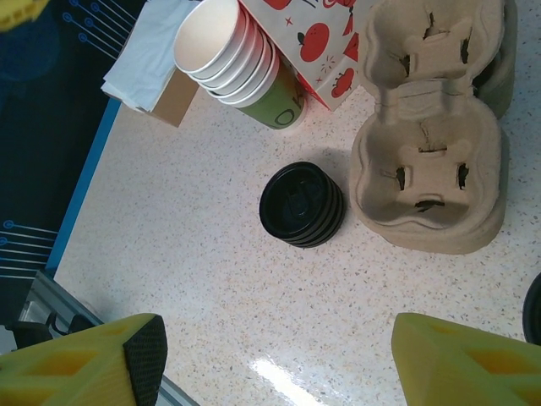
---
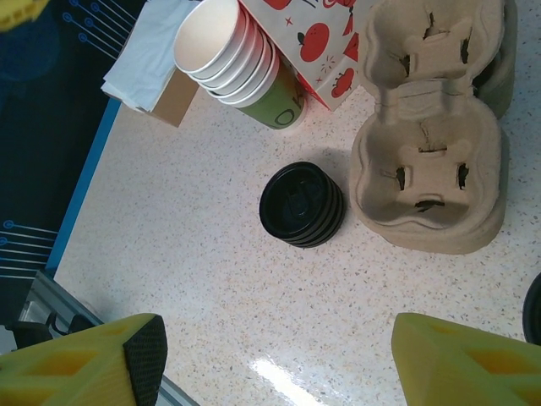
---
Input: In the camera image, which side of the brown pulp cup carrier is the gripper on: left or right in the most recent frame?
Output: left
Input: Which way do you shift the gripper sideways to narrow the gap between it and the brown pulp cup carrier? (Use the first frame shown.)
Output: right
